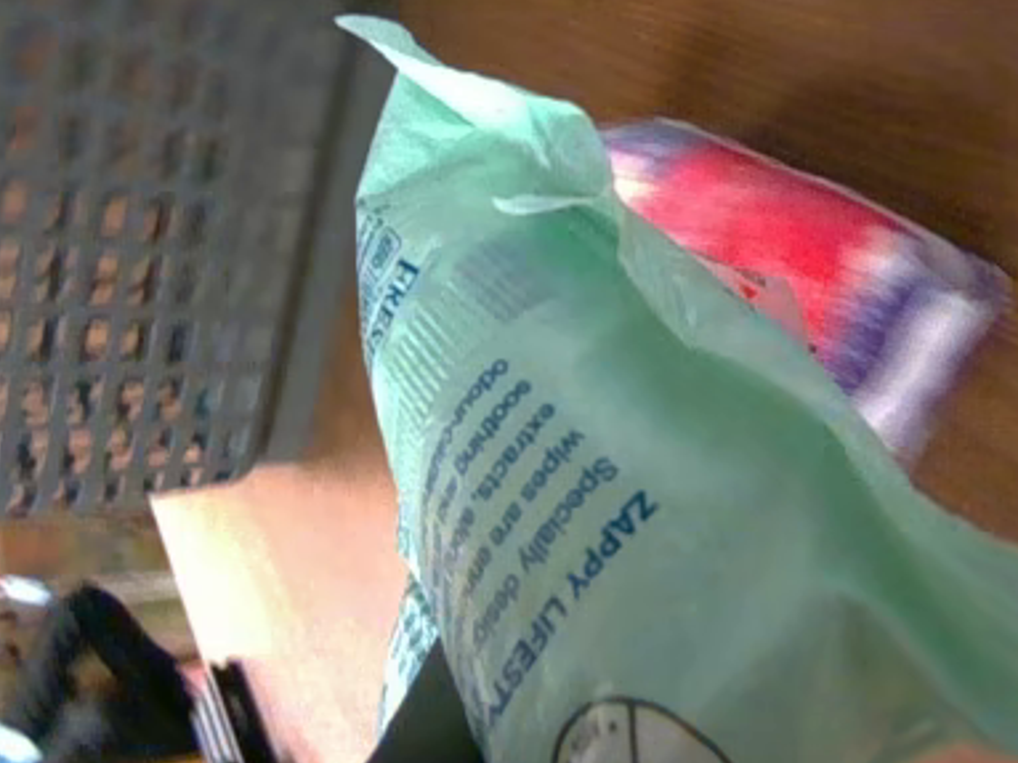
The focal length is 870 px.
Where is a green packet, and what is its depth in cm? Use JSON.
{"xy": [737, 626], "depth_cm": 7.0}
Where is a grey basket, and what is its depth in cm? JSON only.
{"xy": [81, 89], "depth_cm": 41.7}
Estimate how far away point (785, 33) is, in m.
0.29
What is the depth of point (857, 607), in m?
0.07
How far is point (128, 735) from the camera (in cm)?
150.8
